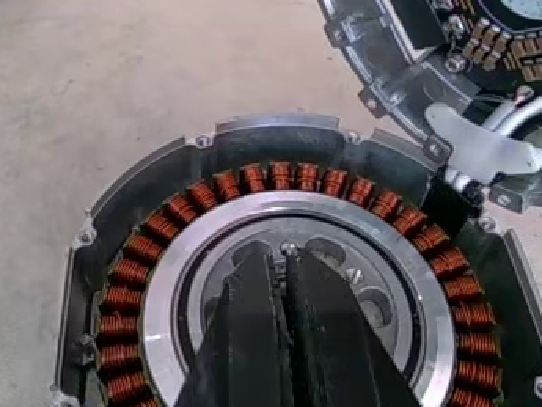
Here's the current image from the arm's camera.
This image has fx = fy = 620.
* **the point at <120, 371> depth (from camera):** 0.112 metres.
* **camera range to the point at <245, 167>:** 0.131 metres.
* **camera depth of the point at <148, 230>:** 0.126 metres.
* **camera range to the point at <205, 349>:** 0.075 metres.
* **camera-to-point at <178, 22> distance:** 0.200 metres.
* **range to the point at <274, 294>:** 0.087 metres.
